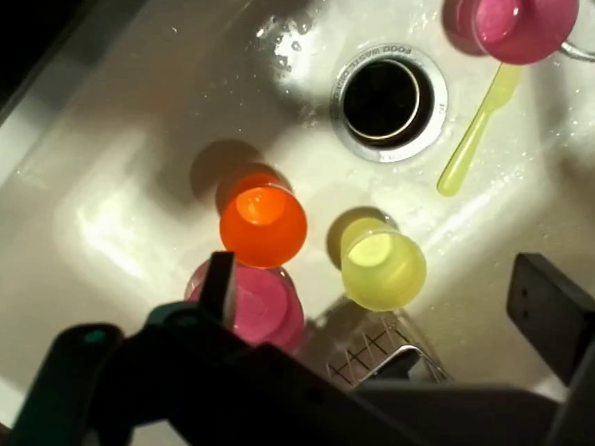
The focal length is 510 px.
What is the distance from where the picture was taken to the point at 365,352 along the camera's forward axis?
1.654 feet

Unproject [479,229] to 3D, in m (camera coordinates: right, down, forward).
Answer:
(0.191, 0.007, 0.547)

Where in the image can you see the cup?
(547, 17)

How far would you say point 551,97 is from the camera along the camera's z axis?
19.70 inches

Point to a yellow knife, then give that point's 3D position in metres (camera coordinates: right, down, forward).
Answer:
(466,144), at (0.167, -0.078, 0.514)

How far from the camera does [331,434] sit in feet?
0.245

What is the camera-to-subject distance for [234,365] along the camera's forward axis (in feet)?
0.304

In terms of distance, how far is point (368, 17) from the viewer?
46.8 centimetres

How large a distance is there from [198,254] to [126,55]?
8.33 inches

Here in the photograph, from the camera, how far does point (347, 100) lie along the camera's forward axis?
49.7 centimetres

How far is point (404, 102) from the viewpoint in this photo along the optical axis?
1.641ft

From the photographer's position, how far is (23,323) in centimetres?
43.3

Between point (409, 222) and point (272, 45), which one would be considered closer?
point (272, 45)

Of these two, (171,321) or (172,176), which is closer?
(171,321)

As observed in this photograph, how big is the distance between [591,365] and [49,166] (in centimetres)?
48.4

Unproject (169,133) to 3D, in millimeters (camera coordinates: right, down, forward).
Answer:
(-126, -89, 496)

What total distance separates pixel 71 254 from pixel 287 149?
0.825ft

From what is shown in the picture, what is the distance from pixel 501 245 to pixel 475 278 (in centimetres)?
4.4

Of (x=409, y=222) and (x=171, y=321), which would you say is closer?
(x=171, y=321)
